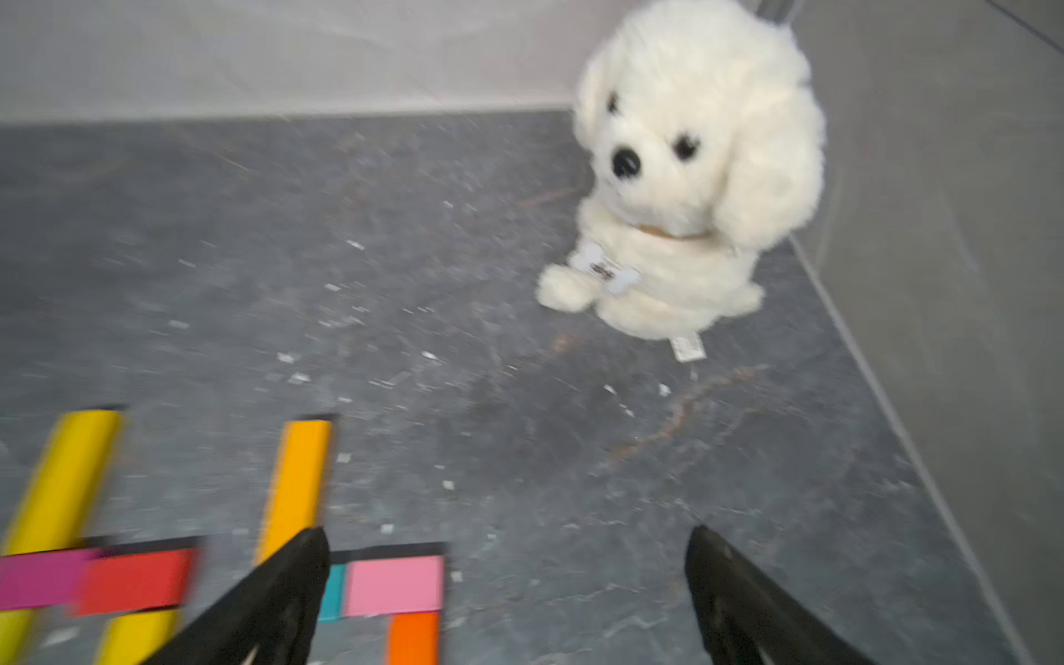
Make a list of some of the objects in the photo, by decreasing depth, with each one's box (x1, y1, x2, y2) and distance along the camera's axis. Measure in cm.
1. yellow block: [255, 420, 331, 565], 26.5 cm
2. pink block: [343, 556, 444, 617], 24.6 cm
3. red block: [73, 549, 194, 616], 24.2 cm
4. white plush dog: [537, 0, 825, 339], 21.2 cm

